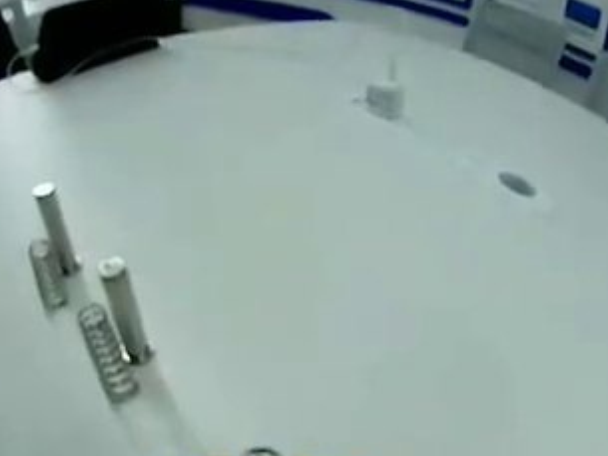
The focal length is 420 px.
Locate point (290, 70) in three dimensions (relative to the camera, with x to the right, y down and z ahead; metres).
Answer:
(-0.016, -0.226, 0.572)

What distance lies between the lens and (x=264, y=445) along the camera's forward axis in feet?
0.510

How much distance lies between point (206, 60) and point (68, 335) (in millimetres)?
519

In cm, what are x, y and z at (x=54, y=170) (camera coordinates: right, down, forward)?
(-21.4, -5.5, 31.6)

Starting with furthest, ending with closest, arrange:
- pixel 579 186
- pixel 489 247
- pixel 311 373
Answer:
pixel 579 186
pixel 489 247
pixel 311 373

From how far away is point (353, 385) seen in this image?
0.184 meters

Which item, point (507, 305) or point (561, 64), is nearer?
point (507, 305)

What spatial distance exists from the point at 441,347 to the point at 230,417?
114 millimetres

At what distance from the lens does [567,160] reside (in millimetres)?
452

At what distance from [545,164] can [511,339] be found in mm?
300

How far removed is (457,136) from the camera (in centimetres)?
44.2

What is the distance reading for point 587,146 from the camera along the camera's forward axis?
0.520m

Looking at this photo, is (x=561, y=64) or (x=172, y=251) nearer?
(x=172, y=251)

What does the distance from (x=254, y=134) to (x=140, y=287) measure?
0.695ft

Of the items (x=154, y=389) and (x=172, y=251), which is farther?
(x=172, y=251)

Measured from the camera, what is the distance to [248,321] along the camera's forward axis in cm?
20.9

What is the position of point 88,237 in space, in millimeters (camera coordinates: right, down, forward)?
(-140, 5, 248)

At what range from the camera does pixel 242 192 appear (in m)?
0.304

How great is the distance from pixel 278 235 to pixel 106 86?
0.390 meters

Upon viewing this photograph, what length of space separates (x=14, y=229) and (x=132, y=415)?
181 mm

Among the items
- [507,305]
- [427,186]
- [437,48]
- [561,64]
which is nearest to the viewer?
[507,305]

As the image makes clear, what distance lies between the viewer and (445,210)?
0.313 m

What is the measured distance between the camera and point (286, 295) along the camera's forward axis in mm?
226
